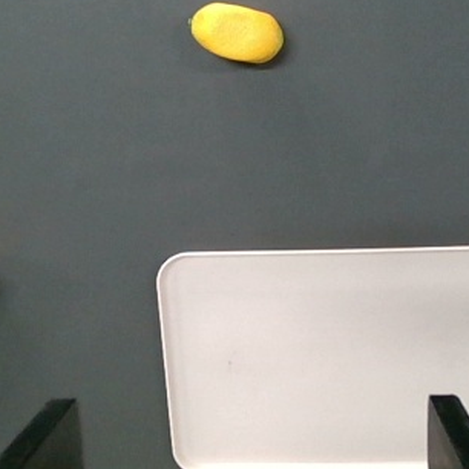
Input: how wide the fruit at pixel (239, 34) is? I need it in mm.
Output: 50 mm.
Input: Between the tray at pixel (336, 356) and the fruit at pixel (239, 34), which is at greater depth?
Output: The tray.
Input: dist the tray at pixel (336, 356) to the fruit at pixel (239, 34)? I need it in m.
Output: 0.343 m.
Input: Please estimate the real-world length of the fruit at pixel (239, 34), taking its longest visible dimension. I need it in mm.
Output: 89 mm.
